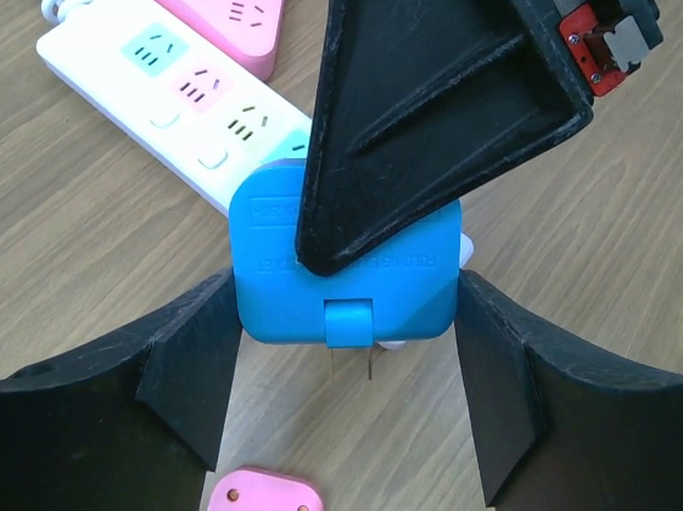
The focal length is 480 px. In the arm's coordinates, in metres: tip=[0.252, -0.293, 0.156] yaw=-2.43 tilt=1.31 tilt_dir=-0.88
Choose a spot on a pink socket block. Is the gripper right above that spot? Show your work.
Pink socket block: pixel (247, 489)
Going straight down, the gripper lands at: (349, 277)
Error right in the picture ≈ -0.046 m
Error up in the picture ≈ -0.070 m
Picture right, in the arm's axes = (cos(yaw), sin(yaw)) = (cos(-2.43), sin(-2.43)) = (-0.757, -0.653)
Picture up, in the arm's axes = (-sin(yaw), cos(yaw)) = (0.653, -0.757)
Move = error right × picture right + error up × picture up = -0.046 × (-0.757, -0.653) + (-0.070) × (0.653, -0.757) = (-0.011, 0.083) m
Target = tip + move = (0.252, -0.293) + (-0.011, 0.083) = (0.241, -0.210) m
Length of the move = √((-0.011)² + 0.083²) = 0.084 m
Lined up (within 0.02 m)? 0.084 ≥ 0.02, so no
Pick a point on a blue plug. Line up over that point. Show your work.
Blue plug: pixel (396, 295)
Going straight down, the gripper lands at: (349, 277)
Error right in the picture ≈ 0.013 m
Error up in the picture ≈ -0.010 m
Picture right, in the arm's axes = (cos(yaw), sin(yaw)) = (cos(-2.43), sin(-2.43)) = (-0.757, -0.653)
Picture up, in the arm's axes = (-sin(yaw), cos(yaw)) = (0.653, -0.757)
Move = error right × picture right + error up × picture up = 0.013 × (-0.757, -0.653) + (-0.010) × (0.653, -0.757) = (-0.016, -0.001) m
Target = tip + move = (0.252, -0.293) + (-0.016, -0.001) = (0.236, -0.294) m
Length of the move = √((-0.016)² + (-0.001)²) = 0.016 m
Lined up before moving (within 0.02 m)? 0.016 < 0.02, so yes
